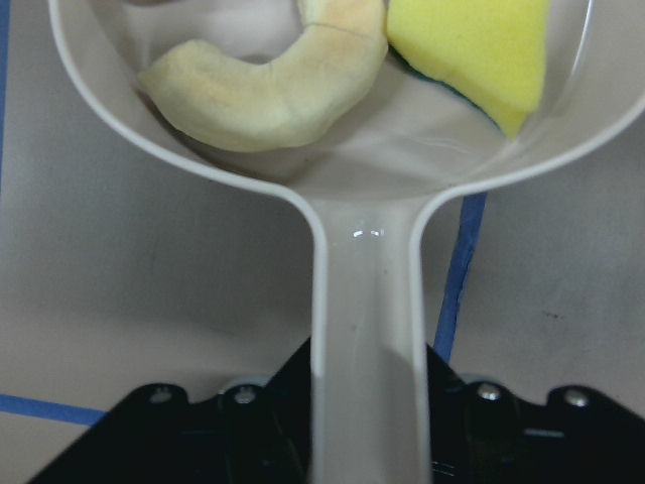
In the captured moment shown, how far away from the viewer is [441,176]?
205 mm

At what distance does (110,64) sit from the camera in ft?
0.585

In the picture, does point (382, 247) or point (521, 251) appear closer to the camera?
point (382, 247)

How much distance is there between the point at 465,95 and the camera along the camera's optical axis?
201mm

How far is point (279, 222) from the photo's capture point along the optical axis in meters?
0.239

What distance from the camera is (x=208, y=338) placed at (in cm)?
24.8

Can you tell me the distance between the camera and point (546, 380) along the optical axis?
0.251 m

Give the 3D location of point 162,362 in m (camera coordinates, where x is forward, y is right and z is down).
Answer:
(0.250, -0.089, 0.065)

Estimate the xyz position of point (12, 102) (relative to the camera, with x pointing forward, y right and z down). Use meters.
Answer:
(0.231, -0.157, -0.068)

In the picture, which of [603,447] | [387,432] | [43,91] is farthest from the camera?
[43,91]

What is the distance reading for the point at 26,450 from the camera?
257mm

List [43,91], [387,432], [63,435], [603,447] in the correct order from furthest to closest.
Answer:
1. [63,435]
2. [43,91]
3. [387,432]
4. [603,447]

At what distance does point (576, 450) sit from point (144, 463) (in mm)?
84

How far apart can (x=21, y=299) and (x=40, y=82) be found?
111 millimetres

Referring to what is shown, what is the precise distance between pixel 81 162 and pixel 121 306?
0.075 meters

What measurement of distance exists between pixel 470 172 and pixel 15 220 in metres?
0.225

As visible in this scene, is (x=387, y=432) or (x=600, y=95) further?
(x=600, y=95)

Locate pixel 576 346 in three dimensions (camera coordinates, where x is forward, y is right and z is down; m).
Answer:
(0.249, 0.130, 0.056)

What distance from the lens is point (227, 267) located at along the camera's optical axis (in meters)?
0.243

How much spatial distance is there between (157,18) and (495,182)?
160 mm

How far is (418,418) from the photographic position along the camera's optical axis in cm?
11.6

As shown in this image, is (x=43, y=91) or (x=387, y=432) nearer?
(x=387, y=432)

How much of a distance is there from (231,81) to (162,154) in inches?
2.25
